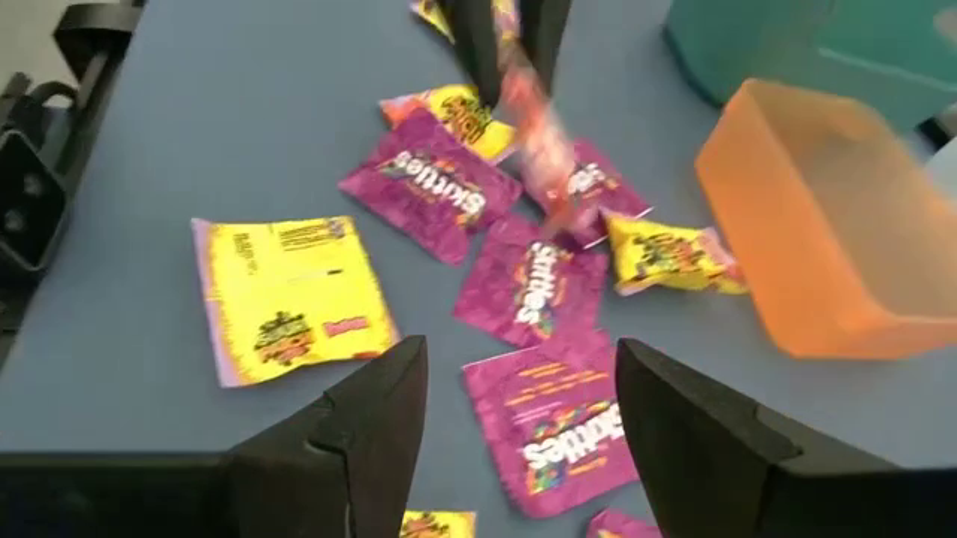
For horizontal centring in the image, the yellow packet at (296, 313) has to move to the right.
Considering only the image's vertical axis, the way the yellow packet at (296, 313) lies from the magenta packet at (423, 181) is down.
